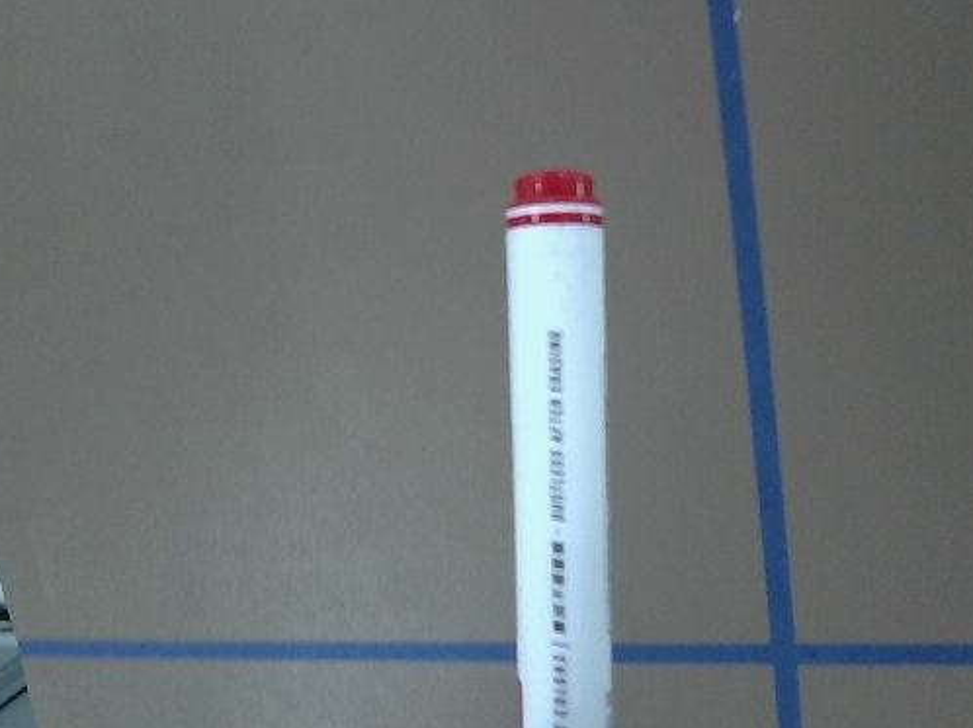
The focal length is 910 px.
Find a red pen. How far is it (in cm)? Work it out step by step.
Location: (559, 461)
Edges: (513, 491), (608, 489)
Size in pixels = √((608 - 513)² + (491 - 489)²) = 95 px
True size ≈ 1.3 cm
Depth = focal length × true size / size in pixels = 910 × 1.3 / 95 = 12.5 cm
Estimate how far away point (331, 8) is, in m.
0.384
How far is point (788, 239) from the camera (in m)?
0.362
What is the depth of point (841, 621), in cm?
38.8
